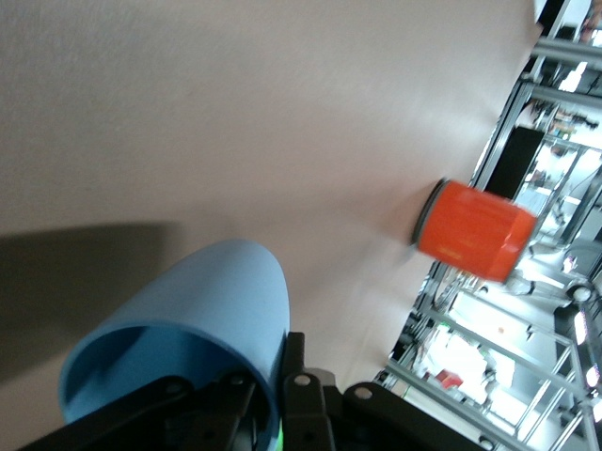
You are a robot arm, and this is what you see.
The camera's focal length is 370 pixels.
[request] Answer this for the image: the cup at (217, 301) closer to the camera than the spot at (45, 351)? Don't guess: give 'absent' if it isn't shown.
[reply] yes
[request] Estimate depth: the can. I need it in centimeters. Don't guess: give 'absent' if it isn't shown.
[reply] 71.9
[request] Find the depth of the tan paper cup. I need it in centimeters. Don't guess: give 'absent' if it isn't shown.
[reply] absent
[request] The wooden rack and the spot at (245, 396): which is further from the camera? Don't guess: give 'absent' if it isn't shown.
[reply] absent
